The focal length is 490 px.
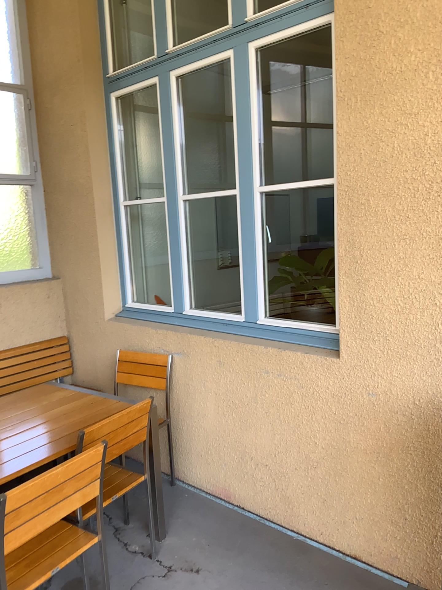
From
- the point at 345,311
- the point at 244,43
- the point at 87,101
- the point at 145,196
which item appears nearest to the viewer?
the point at 345,311

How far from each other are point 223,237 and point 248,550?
2.78 meters

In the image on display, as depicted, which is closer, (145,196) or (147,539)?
(147,539)

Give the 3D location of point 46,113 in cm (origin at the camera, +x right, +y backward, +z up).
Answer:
(-133, -374, 134)

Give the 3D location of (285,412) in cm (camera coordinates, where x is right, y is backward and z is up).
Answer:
(34, -256, -65)

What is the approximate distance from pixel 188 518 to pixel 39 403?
1.05m

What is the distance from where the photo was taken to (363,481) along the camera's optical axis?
230cm

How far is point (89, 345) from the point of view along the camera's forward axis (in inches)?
148

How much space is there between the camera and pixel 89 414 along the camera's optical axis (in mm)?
2420

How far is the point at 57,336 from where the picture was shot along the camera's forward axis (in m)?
3.90

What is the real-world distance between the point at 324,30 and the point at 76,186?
2.01 m

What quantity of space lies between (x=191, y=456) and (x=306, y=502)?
33.8 inches

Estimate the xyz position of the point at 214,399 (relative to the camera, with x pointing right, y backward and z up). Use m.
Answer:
(-0.03, -2.90, -0.65)

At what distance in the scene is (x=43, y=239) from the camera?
12.6 ft

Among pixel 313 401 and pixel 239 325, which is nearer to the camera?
pixel 313 401

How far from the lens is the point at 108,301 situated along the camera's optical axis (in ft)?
11.8

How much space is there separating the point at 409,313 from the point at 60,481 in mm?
1491

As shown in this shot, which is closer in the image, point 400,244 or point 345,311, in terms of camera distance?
point 400,244

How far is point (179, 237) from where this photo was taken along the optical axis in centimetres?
309

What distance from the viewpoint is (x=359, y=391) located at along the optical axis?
225 cm

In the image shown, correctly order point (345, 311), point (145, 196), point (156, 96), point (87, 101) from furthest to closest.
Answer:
point (145, 196) → point (87, 101) → point (156, 96) → point (345, 311)

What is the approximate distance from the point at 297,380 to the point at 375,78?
4.67 ft

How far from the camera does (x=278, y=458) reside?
2.63 m
